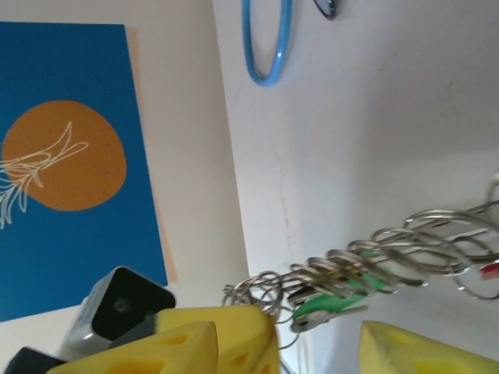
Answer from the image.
The end-effector-frame vertical offset from the gripper line to the blue stethoscope at (284, 20) comes out to eighty-five millimetres up.
To be in line with the blue stethoscope at (284, 20), the fingertips should slide three millimetres left.
Depth-wise, along the approach, the blue stethoscope at (284, 20) lies in front of the fingers by two hundred thirty-eight millimetres.
